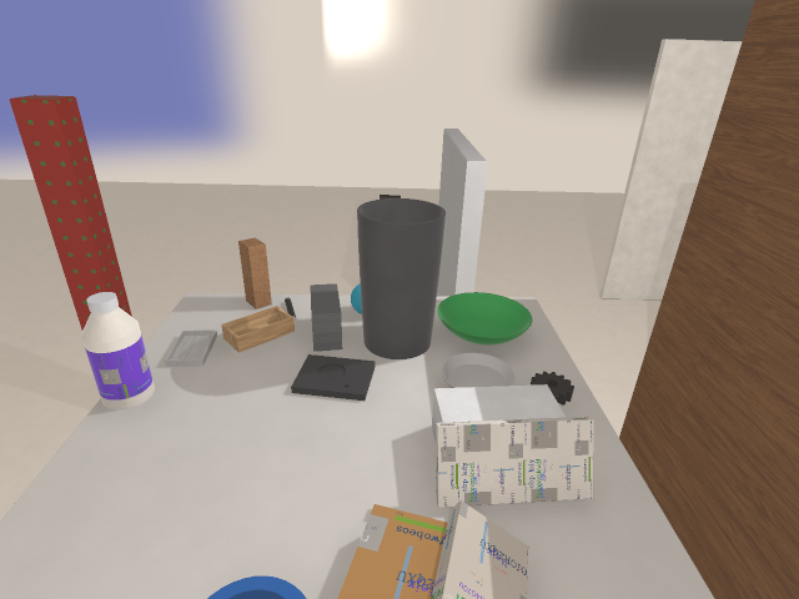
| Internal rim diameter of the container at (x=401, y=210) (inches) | 4 |
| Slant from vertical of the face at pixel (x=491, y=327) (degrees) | 89 |
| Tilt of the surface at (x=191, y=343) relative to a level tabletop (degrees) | 0 |
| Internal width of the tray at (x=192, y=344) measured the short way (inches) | 2 |
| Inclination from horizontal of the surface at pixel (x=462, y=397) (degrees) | 0 |
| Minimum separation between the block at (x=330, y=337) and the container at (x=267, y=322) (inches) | 1 |
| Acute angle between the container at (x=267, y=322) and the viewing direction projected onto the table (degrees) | 47 |
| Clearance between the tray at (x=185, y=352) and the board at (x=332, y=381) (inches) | 6 |
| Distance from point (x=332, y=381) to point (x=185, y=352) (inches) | 9 |
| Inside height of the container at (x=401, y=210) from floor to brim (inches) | 8 |
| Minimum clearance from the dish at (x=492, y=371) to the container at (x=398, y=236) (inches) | 2 |
